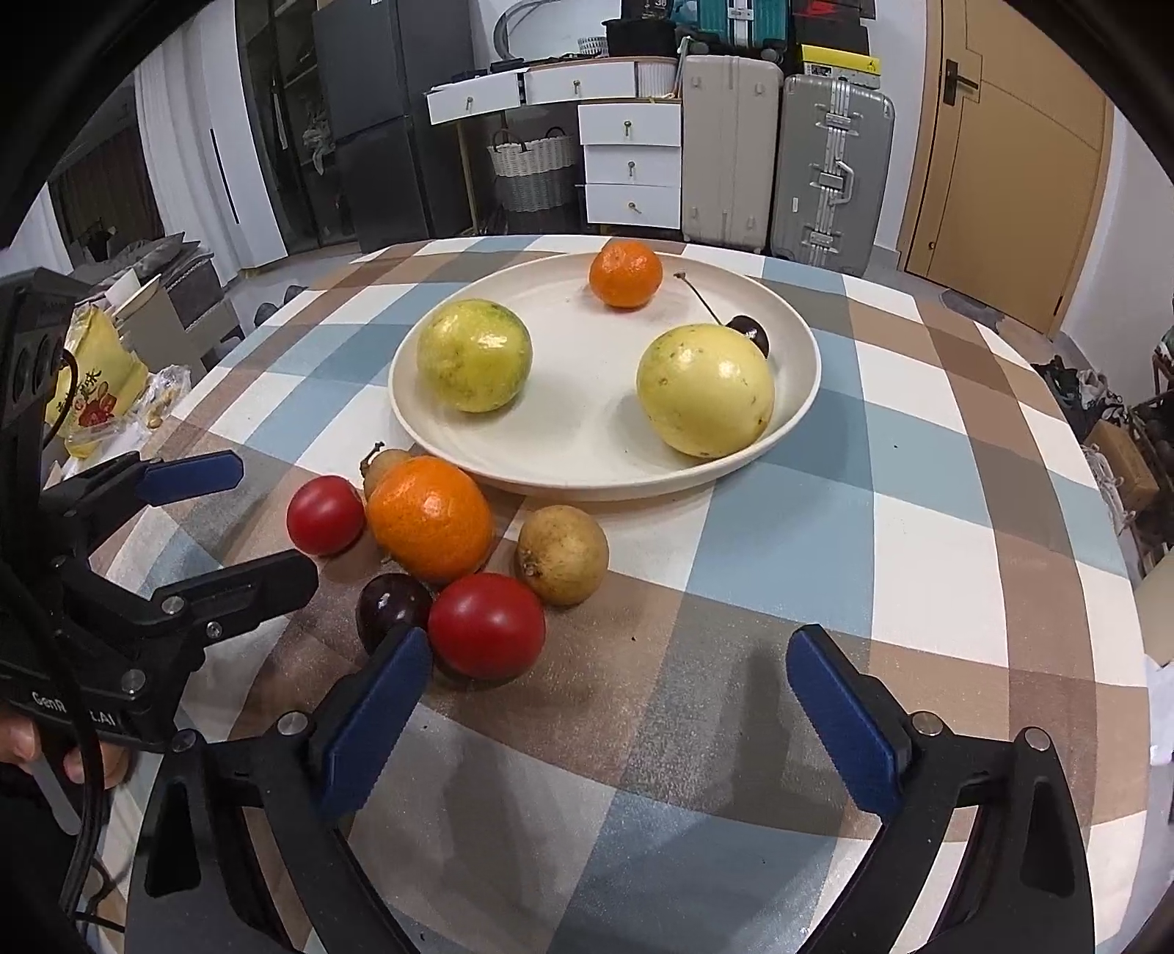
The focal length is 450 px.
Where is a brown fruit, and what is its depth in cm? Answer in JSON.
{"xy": [560, 558], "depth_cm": 12.3}
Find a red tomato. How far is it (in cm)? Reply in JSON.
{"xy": [486, 624], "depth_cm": 10.7}
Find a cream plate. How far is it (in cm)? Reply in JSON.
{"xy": [577, 435], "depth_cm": 18.2}
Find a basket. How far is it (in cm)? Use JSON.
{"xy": [536, 173], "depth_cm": 128.8}
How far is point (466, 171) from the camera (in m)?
1.387
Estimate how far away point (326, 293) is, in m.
0.338
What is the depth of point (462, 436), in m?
0.183
